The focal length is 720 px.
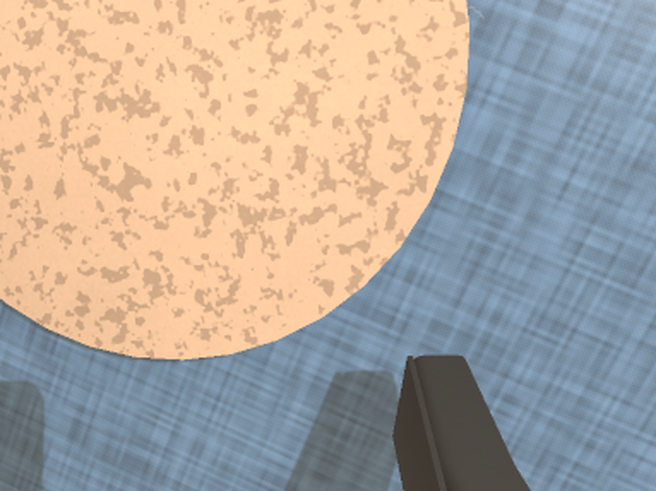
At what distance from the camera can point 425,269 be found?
12.5 cm

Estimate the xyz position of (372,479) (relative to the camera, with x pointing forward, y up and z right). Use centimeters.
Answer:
(13.2, -4.3, 0.8)

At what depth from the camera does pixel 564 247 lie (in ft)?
0.40

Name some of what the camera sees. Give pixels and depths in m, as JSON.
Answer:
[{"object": "coaster", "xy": [172, 84], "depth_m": 0.119}]

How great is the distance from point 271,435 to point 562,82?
0.08m

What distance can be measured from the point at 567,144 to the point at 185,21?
0.07 m

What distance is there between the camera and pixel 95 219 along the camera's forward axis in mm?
124

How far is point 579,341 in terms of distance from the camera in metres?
0.12

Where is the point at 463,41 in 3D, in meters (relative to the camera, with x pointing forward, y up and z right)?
(0.114, 0.031, 0.020)

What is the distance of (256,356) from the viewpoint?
0.427ft

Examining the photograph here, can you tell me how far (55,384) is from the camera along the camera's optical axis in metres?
0.14

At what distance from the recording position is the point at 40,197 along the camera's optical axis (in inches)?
4.88

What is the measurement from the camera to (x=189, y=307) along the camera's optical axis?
125 millimetres
